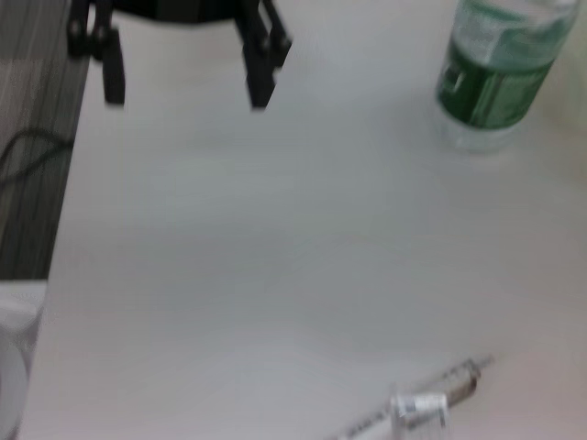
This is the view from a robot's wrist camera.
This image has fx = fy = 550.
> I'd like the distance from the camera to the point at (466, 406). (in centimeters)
29.1 cm
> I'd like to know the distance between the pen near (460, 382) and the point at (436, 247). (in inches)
3.2 in
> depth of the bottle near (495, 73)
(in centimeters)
30.7 cm
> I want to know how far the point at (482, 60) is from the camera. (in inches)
12.0 in
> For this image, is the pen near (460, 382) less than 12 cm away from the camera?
Nope
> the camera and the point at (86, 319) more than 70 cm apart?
Nope
